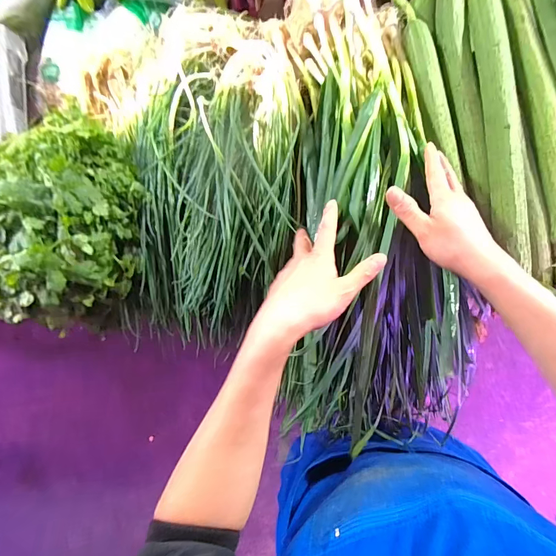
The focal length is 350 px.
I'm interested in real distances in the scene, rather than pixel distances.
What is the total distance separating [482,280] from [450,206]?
3.35 inches

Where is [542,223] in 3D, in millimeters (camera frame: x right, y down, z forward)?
(332, -66, 424)

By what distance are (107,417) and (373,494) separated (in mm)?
1377

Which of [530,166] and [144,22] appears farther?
[144,22]

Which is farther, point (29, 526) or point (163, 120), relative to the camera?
point (29, 526)

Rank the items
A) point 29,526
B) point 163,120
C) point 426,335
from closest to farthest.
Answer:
point 426,335 → point 163,120 → point 29,526

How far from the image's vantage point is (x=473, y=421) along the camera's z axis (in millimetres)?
1227

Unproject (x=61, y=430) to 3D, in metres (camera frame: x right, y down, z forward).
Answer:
(-0.833, 0.604, 1.404)

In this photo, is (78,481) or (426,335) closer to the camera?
(426,335)

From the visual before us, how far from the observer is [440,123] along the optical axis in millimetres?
463

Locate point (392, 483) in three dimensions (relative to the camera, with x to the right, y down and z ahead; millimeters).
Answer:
(109, 194, 307)

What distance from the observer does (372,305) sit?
399 mm

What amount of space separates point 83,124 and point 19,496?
1556 mm

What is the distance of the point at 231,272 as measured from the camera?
48.0 centimetres

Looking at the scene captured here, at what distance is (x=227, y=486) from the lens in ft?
1.03

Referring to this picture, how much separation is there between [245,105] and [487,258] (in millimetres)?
355

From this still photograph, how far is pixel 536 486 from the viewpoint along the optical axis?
3.695ft

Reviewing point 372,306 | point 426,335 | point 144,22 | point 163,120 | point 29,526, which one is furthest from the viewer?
point 29,526

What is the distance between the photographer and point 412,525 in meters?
0.24

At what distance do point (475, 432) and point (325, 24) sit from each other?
1354 millimetres

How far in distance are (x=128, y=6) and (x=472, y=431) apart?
150.4 cm

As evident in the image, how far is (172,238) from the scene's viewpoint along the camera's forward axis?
48.3 cm

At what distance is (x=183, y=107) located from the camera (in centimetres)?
50.0
